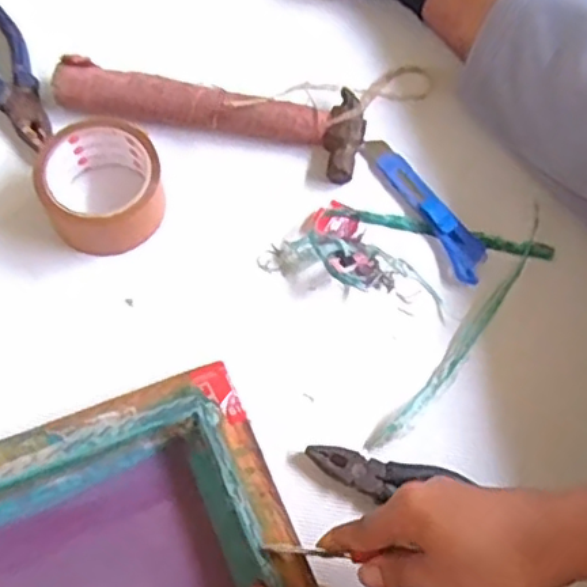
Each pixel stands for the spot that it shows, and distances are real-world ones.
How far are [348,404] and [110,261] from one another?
0.709ft

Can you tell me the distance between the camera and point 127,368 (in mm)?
572

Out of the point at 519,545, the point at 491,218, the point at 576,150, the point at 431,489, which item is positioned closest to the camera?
the point at 519,545

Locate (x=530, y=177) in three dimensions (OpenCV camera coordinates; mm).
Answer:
(193, -94, 628)

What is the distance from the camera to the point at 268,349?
57.9cm

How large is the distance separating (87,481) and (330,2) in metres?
0.46

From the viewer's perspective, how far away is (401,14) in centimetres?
68.7

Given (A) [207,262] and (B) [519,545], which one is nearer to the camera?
(B) [519,545]

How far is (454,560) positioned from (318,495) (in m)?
0.15

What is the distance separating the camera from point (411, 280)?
0.60 metres

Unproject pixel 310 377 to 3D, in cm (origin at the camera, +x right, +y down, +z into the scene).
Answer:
(1.3, 6.3, 57.5)

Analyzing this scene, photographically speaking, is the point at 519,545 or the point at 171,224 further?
the point at 171,224

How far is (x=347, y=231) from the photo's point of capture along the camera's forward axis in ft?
2.03

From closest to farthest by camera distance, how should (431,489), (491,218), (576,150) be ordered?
1. (431,489)
2. (576,150)
3. (491,218)

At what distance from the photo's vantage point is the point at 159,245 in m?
0.61

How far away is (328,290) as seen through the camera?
1.978 ft

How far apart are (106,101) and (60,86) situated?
0.04 m

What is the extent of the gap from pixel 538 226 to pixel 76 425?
15.51 inches

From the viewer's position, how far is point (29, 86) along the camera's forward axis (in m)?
0.65

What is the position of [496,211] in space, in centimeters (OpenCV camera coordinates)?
(17.1, -6.9, 64.6)

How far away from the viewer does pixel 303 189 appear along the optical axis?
0.64 m

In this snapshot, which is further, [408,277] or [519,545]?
[408,277]

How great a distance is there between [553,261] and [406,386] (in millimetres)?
162
